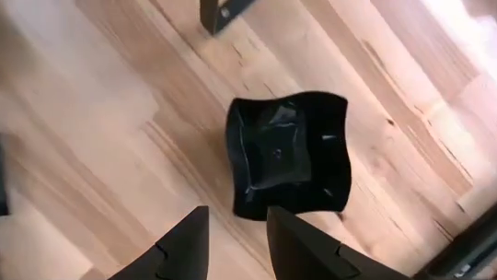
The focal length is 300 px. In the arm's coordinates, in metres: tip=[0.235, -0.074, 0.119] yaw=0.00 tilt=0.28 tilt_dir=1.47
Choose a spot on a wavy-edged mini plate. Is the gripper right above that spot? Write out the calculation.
Wavy-edged mini plate: pixel (290, 154)
Where the gripper would land: (222, 174)
Gap right in the picture ~ 0.053 m
Gap up in the picture ~ 0.017 m
Picture right, in the arm's axes = (cos(yaw), sin(yaw)) = (cos(0.00), sin(0.00)) = (1.000, 0.000)
Picture up, in the arm's axes = (-sin(yaw), cos(yaw)) = (0.000, 1.000)
Move = gap right * picture right + gap up * picture up = 0.053 * (1.000, 0.000) + 0.017 * (0.000, 1.000) = (0.053, 0.017) m
Target = tip + move = (0.235, -0.074) + (0.053, 0.017) = (0.288, -0.057) m
Length of the move = sqrt(0.053**2 + 0.017**2) = 0.056 m
Lined up (within 0.02 m)? 0.056 >= 0.02, so no
